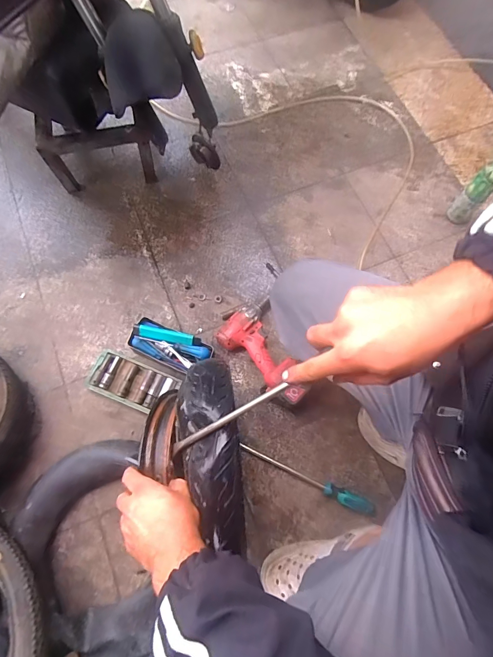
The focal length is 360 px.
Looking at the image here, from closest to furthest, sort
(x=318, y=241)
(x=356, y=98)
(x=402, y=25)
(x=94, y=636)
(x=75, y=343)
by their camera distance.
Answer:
1. (x=94, y=636)
2. (x=75, y=343)
3. (x=318, y=241)
4. (x=356, y=98)
5. (x=402, y=25)

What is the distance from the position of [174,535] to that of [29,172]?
1.050 meters

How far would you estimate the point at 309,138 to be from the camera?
1.069 meters

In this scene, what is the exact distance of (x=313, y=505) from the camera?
77.5 centimetres

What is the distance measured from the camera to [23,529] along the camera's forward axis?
697 millimetres

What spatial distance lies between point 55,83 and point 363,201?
0.783 metres

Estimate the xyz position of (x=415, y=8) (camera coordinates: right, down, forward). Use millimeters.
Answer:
(629, -1196, 1334)

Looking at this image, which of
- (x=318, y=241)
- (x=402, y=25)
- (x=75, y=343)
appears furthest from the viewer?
(x=402, y=25)

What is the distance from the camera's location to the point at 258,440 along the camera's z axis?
81.3cm

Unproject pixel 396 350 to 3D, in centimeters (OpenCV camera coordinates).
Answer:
(13.5, 1.9, 32.1)

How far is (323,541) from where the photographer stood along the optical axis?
72.2 centimetres

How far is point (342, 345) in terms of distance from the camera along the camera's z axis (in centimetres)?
33.7

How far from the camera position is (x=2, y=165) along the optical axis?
1007mm

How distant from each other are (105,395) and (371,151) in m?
1.017

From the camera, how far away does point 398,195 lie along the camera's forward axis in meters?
1.033

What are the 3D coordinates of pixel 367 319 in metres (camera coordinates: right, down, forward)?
(0.113, -0.008, 0.332)

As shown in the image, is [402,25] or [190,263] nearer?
[190,263]

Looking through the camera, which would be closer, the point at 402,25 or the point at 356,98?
the point at 356,98

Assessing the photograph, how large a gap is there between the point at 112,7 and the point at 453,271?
851 millimetres

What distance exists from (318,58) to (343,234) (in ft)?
2.117

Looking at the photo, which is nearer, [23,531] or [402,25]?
[23,531]

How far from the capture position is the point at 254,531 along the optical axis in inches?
30.18

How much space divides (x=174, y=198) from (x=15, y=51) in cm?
44.2
